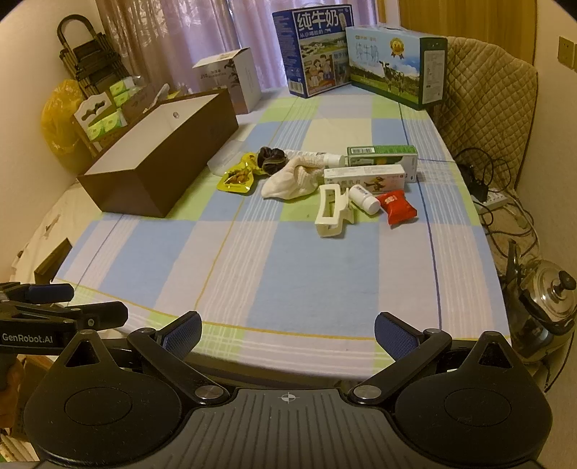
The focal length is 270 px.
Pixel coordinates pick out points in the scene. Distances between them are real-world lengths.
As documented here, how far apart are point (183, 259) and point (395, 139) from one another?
467 mm

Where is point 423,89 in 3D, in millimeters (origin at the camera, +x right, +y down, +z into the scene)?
(337, -397, 523)

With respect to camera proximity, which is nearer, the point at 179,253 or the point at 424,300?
the point at 424,300

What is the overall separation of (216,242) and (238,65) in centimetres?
51.4

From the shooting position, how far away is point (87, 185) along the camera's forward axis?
0.469 meters

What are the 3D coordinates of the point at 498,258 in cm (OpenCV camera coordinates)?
(61.8, 2.6, 61.5)

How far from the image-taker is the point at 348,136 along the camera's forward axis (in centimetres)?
52.8

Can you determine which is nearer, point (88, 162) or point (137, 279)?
point (137, 279)

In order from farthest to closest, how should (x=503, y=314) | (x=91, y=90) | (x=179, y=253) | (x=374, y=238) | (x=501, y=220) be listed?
(x=91, y=90), (x=501, y=220), (x=179, y=253), (x=374, y=238), (x=503, y=314)

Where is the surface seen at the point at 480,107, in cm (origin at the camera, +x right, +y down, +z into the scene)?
(62.2, -45.7, 61.4)

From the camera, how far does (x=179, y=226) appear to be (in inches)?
17.47

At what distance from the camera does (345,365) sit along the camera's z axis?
0.839 feet

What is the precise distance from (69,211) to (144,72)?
1.206 metres

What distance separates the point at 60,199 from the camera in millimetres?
1332

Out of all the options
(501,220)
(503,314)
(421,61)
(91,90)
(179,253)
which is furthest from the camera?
(91,90)

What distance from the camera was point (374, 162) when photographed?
394 millimetres

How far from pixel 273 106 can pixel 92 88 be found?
1638 mm

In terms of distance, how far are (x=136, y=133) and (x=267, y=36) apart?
125.5 centimetres

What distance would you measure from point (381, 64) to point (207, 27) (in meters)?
1.386

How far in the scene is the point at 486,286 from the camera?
271 mm

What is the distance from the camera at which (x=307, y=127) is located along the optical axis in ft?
1.917

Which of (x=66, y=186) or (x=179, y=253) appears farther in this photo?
(x=66, y=186)

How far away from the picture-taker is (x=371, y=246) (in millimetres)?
345
